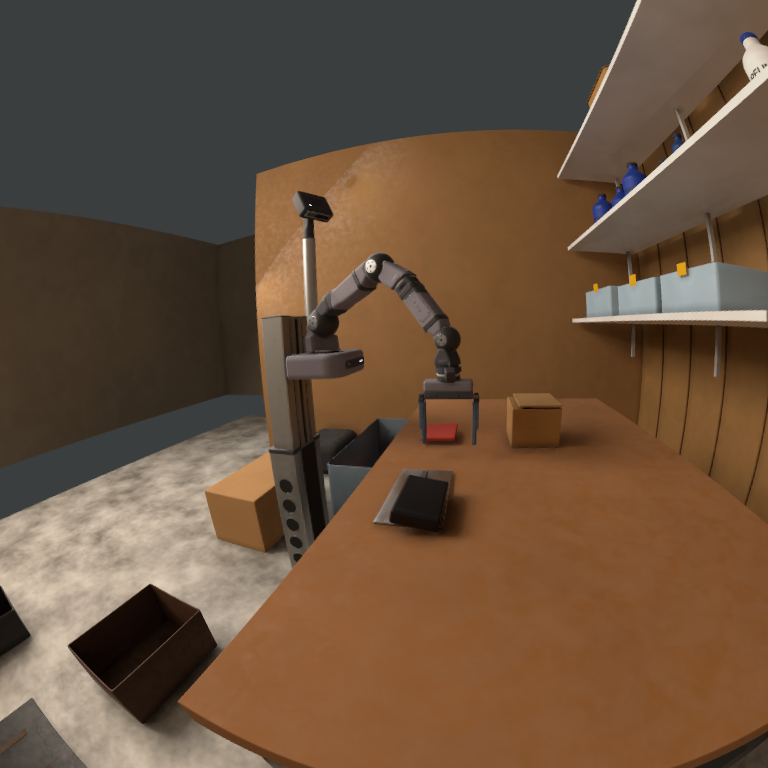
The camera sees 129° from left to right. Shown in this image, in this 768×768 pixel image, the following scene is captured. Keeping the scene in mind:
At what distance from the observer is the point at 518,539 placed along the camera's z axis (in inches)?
20.03

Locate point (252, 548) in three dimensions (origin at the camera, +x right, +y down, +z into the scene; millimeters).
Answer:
(-746, 933, 1675)

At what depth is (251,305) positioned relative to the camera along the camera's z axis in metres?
6.531

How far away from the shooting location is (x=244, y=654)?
11.39 inches

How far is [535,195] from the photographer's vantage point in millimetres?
2391

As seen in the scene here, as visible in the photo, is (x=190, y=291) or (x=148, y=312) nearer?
(x=148, y=312)

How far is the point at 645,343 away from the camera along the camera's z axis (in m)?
2.293

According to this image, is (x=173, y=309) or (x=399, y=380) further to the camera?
(x=173, y=309)

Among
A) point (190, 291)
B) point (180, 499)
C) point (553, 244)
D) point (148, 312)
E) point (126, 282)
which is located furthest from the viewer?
point (190, 291)

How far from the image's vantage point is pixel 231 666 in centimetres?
26.7

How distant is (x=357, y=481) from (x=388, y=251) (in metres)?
1.954

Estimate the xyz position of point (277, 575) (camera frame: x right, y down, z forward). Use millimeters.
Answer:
(-537, 966, 1470)

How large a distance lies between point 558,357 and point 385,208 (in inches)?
77.91

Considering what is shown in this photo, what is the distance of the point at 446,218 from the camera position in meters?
2.634

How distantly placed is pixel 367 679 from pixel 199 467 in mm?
3202

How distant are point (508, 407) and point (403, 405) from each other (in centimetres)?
197.8

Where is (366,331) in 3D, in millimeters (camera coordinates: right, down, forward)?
(-155, -465, 2987)

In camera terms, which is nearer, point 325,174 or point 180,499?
point 180,499

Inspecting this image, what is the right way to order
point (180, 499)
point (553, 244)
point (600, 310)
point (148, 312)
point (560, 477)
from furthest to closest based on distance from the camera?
point (148, 312) → point (553, 244) → point (180, 499) → point (600, 310) → point (560, 477)

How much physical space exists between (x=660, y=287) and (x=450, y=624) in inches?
65.08

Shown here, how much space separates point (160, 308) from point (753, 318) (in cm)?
699.2

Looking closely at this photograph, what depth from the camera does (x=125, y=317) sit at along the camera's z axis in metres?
4.421

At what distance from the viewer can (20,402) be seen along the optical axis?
2.611 m
